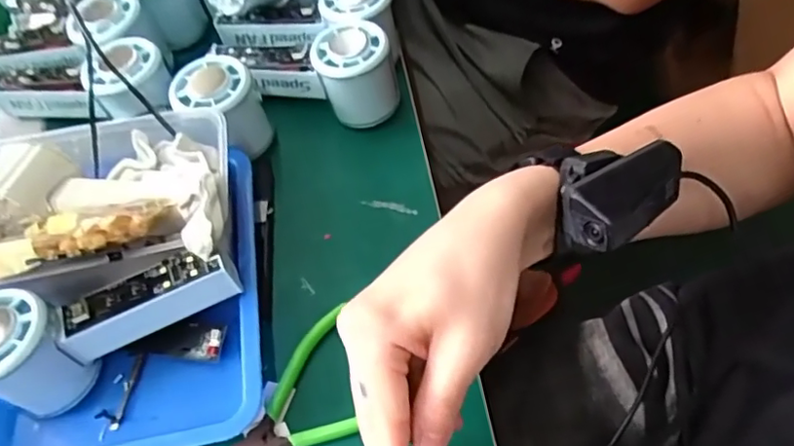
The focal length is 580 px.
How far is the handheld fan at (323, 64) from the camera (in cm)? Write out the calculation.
Edges: (217, 52), (374, 23)
Physical size ~ 12.4 cm
Size in pixels = sqrt((374 - 217)**2 + (52 - 23)**2) = 160 px
Depth = focal length * physical size / size in pixels = 580 * 12.4 / 160 = 45.0 cm
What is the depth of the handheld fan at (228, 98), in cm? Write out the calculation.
Edges: (172, 78), (273, 142)
Physical size ~ 8.7 cm
Size in pixels = sqrt((273 - 172)**2 + (142 - 78)**2) = 120 px
Depth = focal length * physical size / size in pixels = 580 * 8.7 / 120 = 42.0 cm
